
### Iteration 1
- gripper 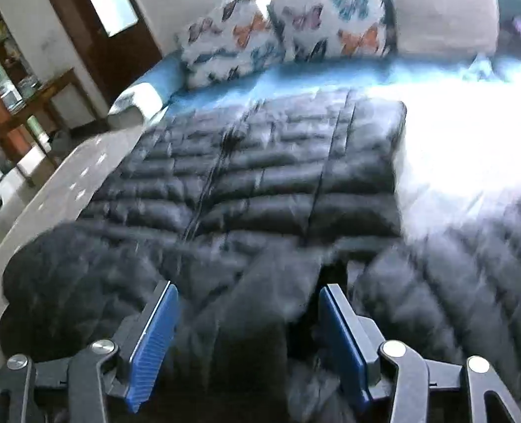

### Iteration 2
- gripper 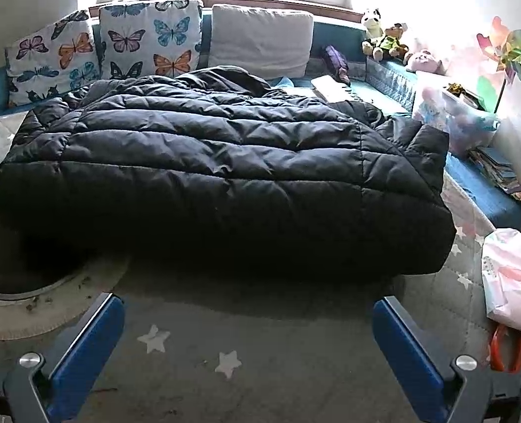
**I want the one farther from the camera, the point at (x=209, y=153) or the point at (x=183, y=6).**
the point at (x=183, y=6)

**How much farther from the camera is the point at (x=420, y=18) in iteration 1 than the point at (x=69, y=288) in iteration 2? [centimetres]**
100.7 centimeters

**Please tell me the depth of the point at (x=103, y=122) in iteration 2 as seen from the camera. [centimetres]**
around 24.0 centimeters

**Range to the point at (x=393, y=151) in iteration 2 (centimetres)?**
around 23.7 centimeters

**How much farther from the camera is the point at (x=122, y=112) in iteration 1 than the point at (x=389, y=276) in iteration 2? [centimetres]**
125.9 centimeters

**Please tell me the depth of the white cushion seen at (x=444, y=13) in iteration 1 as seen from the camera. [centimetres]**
around 113.7 centimeters

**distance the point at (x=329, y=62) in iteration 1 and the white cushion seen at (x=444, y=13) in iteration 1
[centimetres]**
around 74.8 centimeters

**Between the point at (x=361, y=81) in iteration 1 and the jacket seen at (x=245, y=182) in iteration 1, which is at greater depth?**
the point at (x=361, y=81) in iteration 1

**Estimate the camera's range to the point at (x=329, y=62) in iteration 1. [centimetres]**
around 150.8 centimeters

